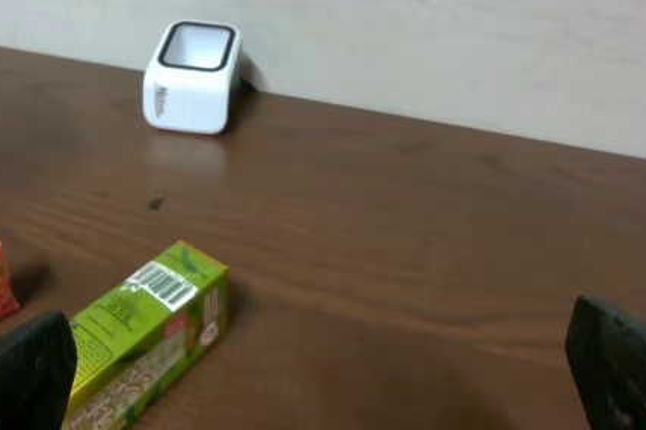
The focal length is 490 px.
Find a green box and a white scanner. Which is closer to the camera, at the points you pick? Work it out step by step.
Green box: at (150, 328), depth ≈ 22.1 cm
White scanner: at (192, 67), depth ≈ 48.7 cm
Depths: 22.1 < 48.7
Closer to the camera: green box
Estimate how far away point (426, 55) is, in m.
0.55
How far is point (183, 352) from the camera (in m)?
0.25
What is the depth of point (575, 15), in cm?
49.3
